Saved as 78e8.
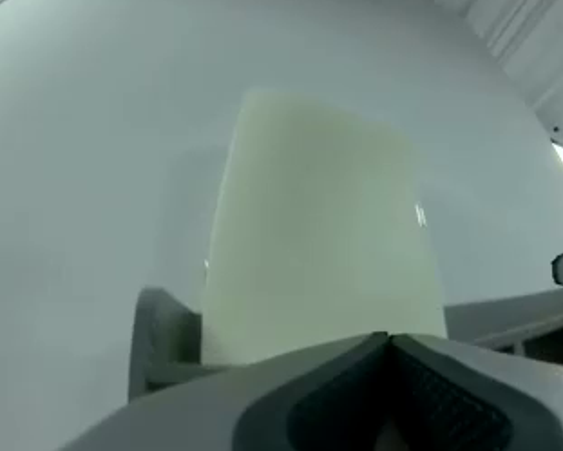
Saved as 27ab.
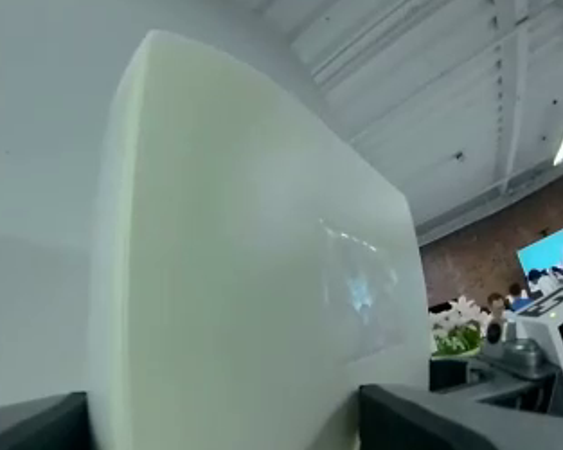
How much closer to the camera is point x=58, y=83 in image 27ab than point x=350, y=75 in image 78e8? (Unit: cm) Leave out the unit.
38.7

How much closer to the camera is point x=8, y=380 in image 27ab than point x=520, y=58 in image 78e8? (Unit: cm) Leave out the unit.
109.6

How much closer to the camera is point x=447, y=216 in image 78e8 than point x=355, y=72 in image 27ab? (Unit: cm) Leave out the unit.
133.4

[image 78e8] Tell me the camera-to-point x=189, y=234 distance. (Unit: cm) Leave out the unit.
39.5

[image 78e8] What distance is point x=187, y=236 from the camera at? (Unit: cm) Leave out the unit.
39.3

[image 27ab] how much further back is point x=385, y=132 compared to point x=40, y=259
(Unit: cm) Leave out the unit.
233.1

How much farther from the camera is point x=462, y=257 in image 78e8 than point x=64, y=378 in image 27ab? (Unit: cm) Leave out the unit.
27.5

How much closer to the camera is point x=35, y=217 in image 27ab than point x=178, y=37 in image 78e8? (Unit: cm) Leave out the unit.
44.3

